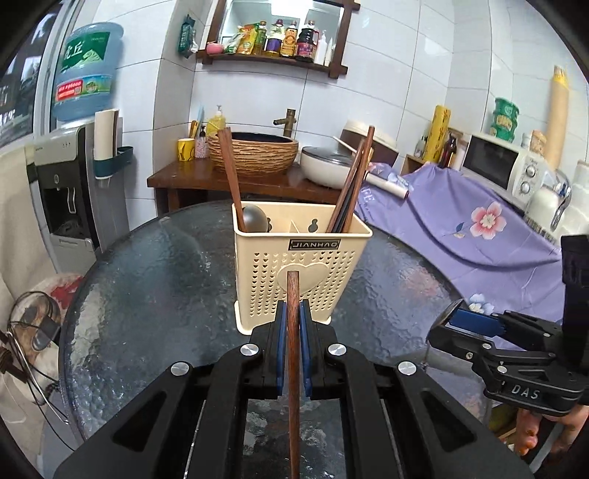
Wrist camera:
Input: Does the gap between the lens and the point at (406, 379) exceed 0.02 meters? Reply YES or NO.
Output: YES
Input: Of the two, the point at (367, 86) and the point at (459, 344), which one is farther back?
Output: The point at (367, 86)
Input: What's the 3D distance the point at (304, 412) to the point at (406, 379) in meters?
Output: Approximately 0.203 meters
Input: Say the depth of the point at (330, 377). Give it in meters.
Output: Approximately 0.067 meters
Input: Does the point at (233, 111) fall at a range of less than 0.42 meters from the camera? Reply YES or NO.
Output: NO
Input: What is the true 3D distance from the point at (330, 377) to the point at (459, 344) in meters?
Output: Approximately 0.114 meters
